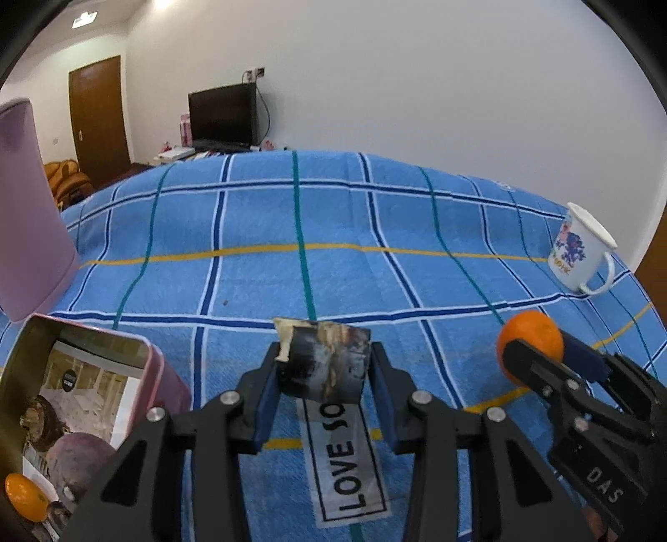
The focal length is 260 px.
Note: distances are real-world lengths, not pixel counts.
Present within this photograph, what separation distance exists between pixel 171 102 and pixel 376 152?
2.205 m

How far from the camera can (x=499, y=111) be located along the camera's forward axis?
0.733 metres

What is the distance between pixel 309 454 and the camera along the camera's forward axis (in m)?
0.109

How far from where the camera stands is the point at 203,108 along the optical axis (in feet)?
4.593

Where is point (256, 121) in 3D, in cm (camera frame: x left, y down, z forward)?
(44.7, -104.2, 134.0)

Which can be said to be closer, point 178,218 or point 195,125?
point 178,218

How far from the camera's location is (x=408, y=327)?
0.173 meters

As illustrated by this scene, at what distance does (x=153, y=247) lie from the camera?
0.212 meters

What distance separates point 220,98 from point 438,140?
1424mm

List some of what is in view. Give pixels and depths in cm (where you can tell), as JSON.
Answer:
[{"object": "open pink tin", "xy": [158, 366], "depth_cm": 9.6}, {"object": "small orange fruit", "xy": [24, 495]}, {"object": "blue plaid cloth", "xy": [258, 234], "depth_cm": 22.7}, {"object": "pink cylindrical container", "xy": [28, 208]}]

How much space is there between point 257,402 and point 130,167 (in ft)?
14.984

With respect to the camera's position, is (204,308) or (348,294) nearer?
(204,308)

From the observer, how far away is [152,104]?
6.091 feet

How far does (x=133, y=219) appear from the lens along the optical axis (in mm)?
216

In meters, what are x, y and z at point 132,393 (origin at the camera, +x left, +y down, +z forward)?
(0.123, 0.068, 0.116)

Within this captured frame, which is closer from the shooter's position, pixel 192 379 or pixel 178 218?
pixel 192 379

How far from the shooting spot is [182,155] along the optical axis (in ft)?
5.195

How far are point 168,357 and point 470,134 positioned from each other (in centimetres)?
129.9
